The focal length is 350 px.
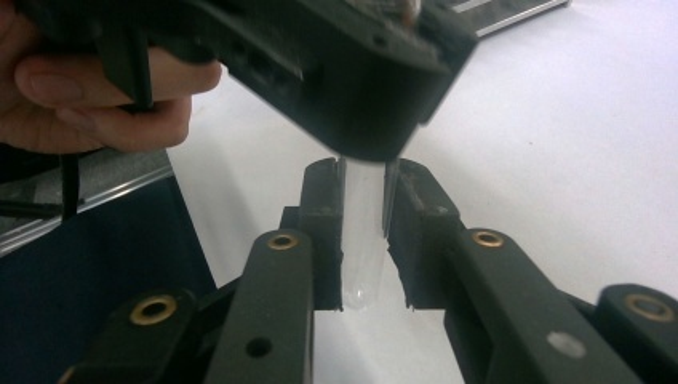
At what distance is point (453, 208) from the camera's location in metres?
0.078

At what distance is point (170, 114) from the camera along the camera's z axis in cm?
14.8

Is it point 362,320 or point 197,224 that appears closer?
point 362,320

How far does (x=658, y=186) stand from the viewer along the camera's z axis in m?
0.194

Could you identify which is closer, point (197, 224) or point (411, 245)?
point (411, 245)

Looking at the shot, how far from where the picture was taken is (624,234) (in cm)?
17.7

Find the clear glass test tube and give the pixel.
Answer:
[363,232]

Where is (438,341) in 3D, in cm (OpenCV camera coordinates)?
(4.4, 6.6, 15.3)

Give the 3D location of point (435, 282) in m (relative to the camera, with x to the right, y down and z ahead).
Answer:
(0.022, 0.021, 0.080)

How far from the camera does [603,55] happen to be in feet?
0.935

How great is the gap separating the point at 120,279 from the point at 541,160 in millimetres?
282

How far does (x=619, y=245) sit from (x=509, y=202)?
5.4 cm

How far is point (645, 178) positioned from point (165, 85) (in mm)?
253

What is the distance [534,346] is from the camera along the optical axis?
0.047 metres

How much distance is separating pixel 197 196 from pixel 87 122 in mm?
103

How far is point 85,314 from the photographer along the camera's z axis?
0.215 m

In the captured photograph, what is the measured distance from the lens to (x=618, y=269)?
0.165m

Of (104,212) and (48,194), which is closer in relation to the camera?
(104,212)
